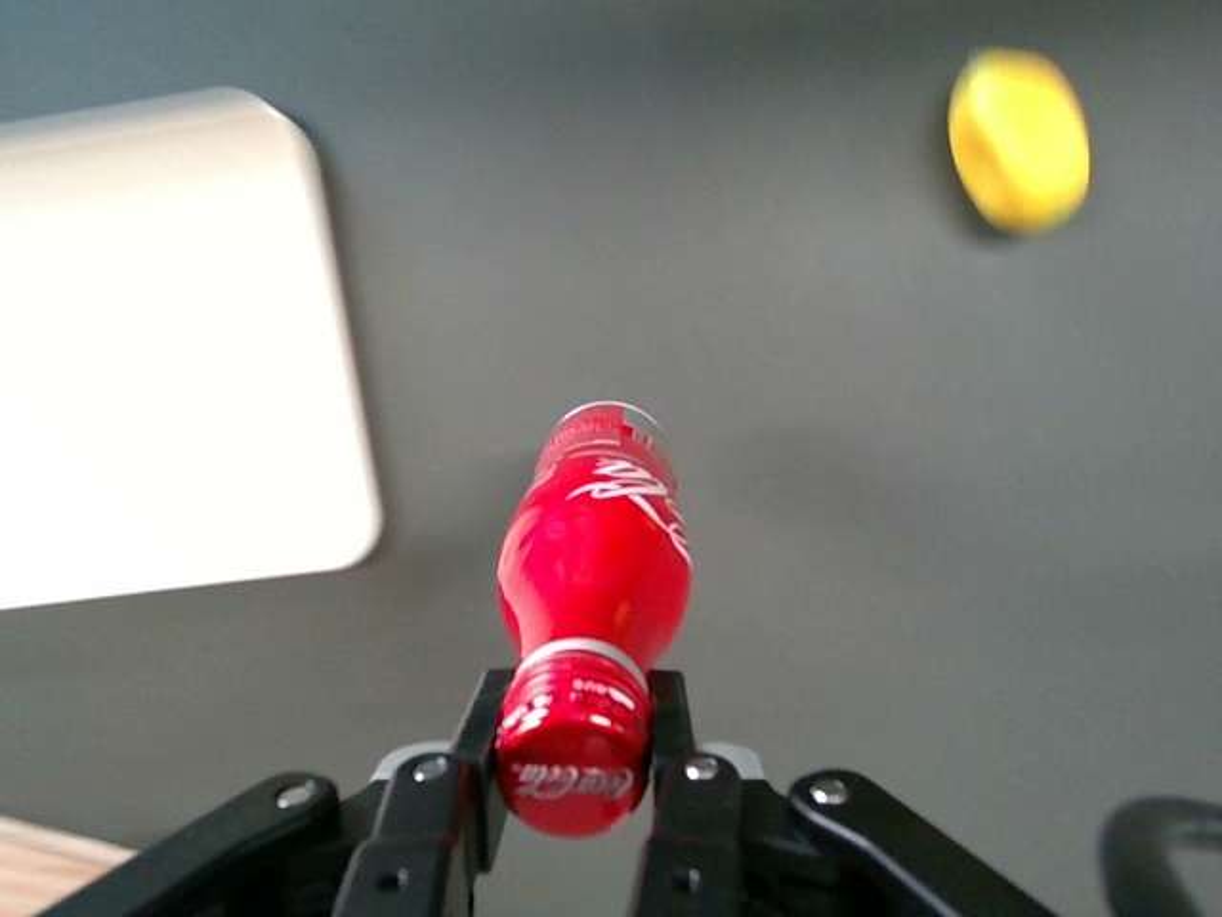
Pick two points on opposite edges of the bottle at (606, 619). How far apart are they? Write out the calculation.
Actual span: about 3.9 cm
Edge pixels: (505, 619), (682, 619)
Span in the image = 682 - 505 = 177 px
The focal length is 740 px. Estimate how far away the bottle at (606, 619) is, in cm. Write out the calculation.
Distance = focal length * actual span / span in the image = 740 * 3.9 / 177 = 16.3 cm
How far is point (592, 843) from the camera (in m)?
0.458
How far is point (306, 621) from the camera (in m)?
0.444
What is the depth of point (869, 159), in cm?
40.0
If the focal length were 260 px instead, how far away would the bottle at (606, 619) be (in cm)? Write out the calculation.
Distance = focal length * actual span / span in the image = 260 * 3.9 / 177 = 5.7 cm
